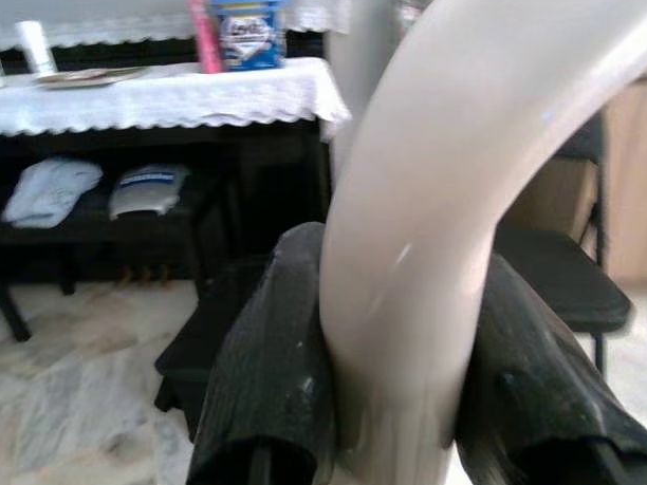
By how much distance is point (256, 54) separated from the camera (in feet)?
3.263

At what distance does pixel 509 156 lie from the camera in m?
0.071

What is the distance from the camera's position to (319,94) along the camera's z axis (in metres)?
0.951

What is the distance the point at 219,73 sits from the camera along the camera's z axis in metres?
0.981

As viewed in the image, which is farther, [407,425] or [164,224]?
[164,224]

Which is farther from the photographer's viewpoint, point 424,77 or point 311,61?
point 311,61

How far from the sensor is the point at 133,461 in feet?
3.087

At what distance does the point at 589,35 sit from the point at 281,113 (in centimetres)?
96.4

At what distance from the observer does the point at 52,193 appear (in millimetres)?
1052

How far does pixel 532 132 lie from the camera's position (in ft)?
0.227

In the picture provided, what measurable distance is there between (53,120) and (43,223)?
0.809 feet

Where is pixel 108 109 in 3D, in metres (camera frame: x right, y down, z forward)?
(-0.499, -0.310, 0.984)

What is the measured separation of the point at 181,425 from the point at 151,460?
0.311 feet

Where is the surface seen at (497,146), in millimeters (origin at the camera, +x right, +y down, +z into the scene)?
(28, -16, 69)

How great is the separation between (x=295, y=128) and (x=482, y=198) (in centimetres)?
96.2

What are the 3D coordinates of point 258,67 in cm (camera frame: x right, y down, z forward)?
(-15.4, -41.6, 100.6)

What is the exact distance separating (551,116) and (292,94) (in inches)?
37.63

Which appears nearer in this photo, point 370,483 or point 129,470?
point 370,483

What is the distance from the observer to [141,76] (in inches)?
39.25

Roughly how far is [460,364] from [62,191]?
122.0 centimetres

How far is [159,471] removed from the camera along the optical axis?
3.009ft
